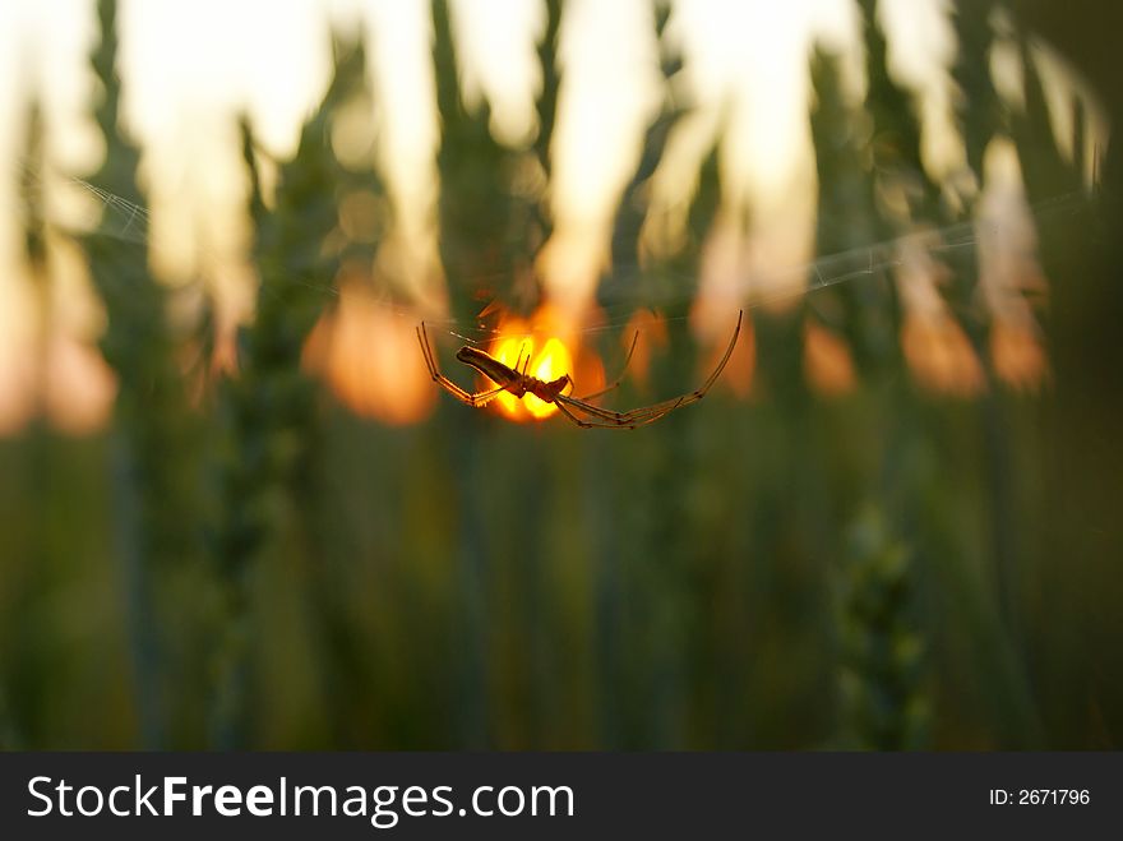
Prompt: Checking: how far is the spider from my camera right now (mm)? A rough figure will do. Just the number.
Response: 116

